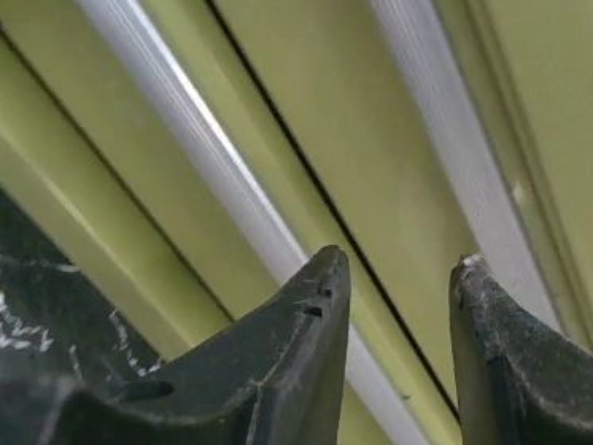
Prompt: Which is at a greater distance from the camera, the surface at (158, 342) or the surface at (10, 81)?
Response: The surface at (158, 342)

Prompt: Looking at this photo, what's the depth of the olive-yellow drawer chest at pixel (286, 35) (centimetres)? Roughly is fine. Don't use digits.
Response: Sixteen centimetres

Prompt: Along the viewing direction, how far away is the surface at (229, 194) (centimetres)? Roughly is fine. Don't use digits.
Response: Eighteen centimetres

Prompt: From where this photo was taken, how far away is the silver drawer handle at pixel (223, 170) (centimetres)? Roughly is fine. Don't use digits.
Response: Eighteen centimetres

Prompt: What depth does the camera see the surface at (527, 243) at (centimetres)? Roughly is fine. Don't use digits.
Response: Seventeen centimetres

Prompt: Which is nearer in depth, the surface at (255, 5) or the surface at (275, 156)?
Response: The surface at (255, 5)

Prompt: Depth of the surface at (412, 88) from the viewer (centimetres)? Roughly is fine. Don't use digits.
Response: Fifteen centimetres

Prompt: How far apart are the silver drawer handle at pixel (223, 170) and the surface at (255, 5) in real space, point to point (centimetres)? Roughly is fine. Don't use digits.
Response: Four centimetres

